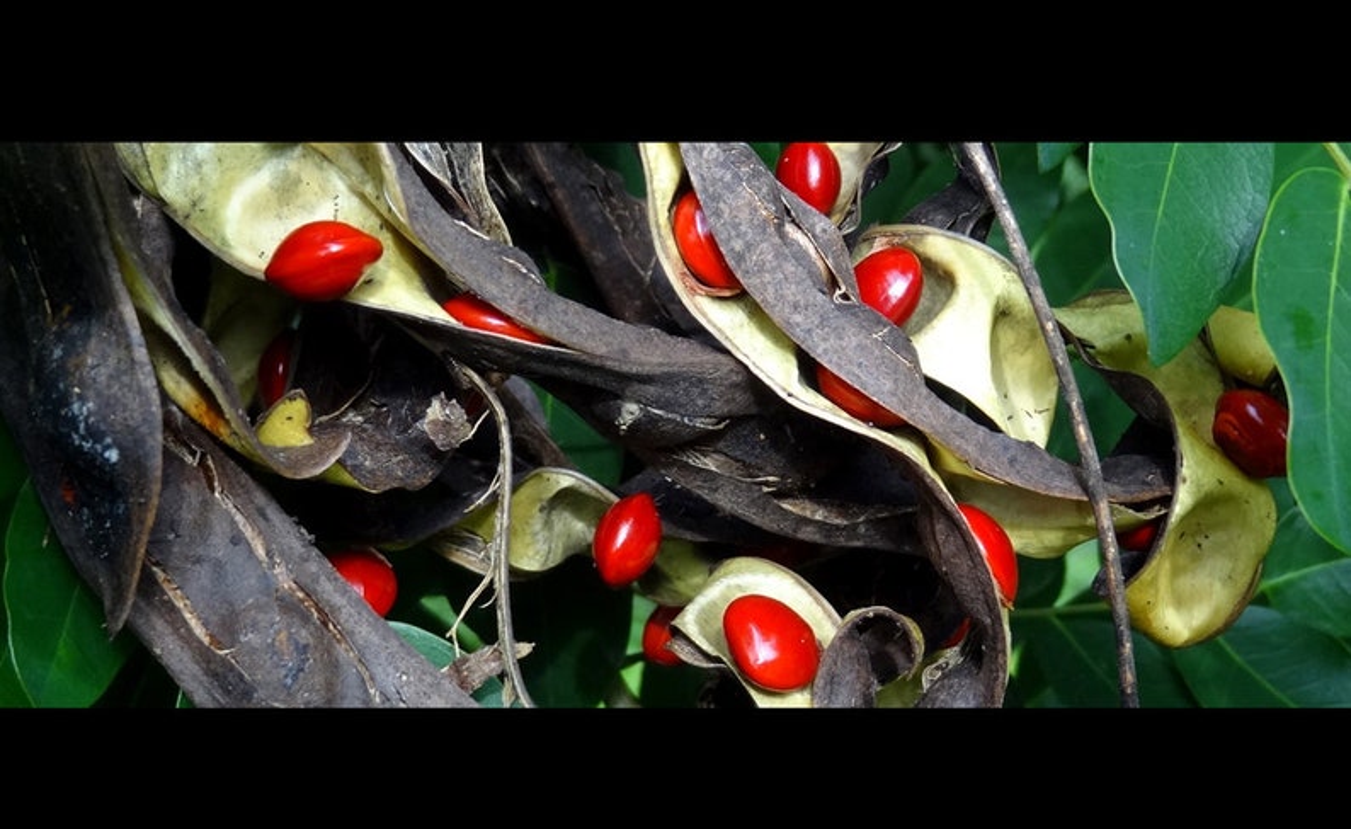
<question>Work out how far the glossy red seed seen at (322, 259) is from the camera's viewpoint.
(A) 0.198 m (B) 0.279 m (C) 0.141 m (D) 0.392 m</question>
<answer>(C)</answer>
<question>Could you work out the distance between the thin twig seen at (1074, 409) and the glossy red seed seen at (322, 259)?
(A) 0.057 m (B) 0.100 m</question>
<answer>(A)</answer>
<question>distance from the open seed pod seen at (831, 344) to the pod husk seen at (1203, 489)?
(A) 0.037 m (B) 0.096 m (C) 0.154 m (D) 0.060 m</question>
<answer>(A)</answer>
